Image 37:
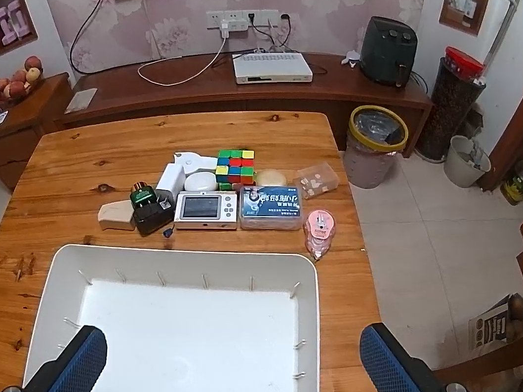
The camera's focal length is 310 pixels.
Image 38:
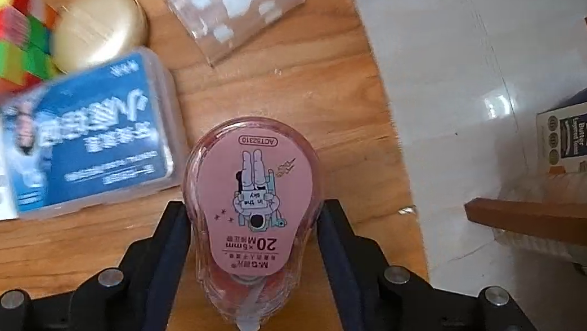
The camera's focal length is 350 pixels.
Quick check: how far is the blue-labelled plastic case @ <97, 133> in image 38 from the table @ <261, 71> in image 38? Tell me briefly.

Estimated: 81 mm.

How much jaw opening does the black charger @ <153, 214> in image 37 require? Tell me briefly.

Approximately 60 mm.

